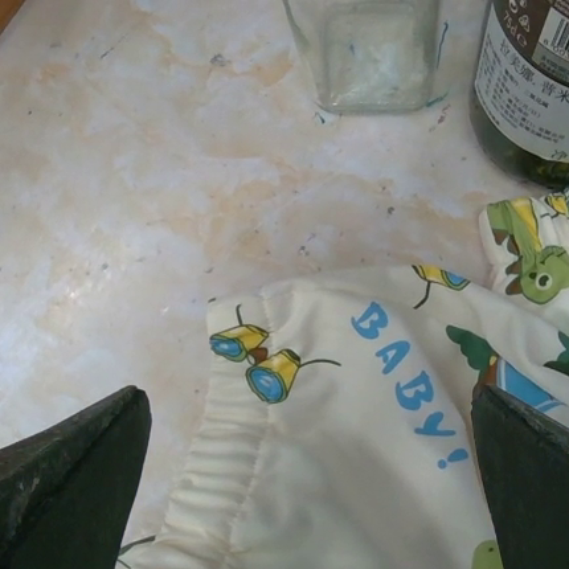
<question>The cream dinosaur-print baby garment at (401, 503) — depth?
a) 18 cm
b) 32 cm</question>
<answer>a)</answer>
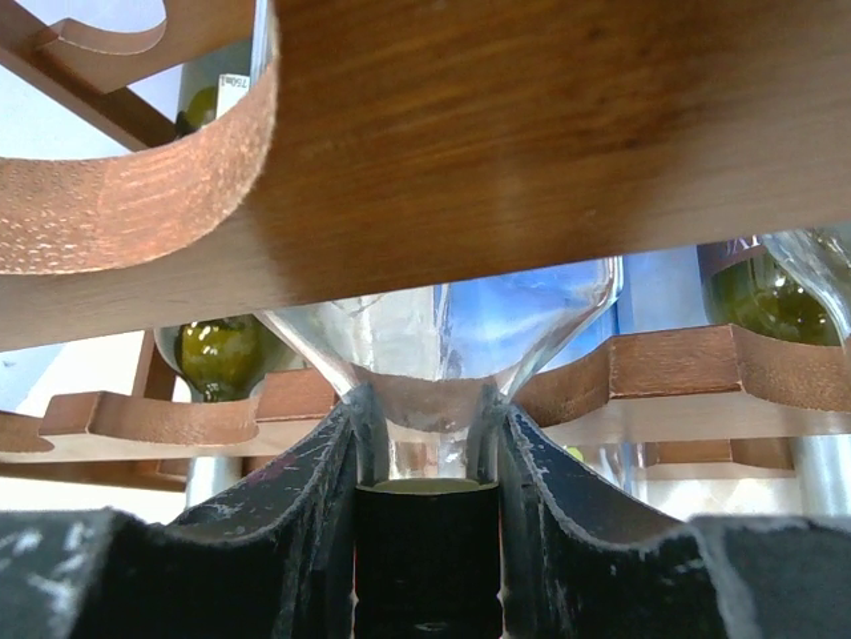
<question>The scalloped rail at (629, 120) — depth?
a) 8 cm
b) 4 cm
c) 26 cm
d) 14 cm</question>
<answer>b)</answer>
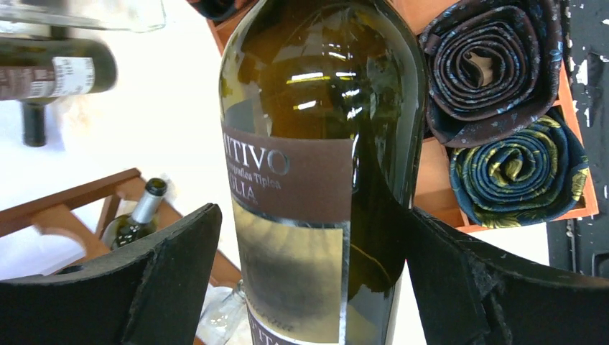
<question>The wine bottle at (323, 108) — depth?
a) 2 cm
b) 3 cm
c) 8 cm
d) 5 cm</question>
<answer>c)</answer>
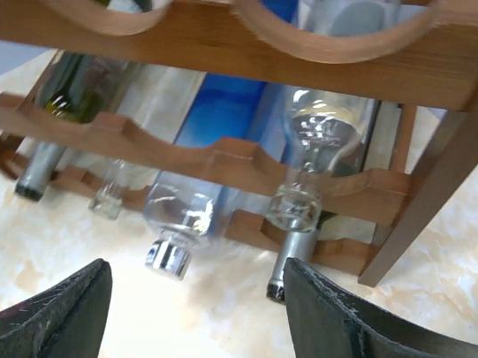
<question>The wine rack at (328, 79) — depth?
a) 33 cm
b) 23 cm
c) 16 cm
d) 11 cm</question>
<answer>c)</answer>
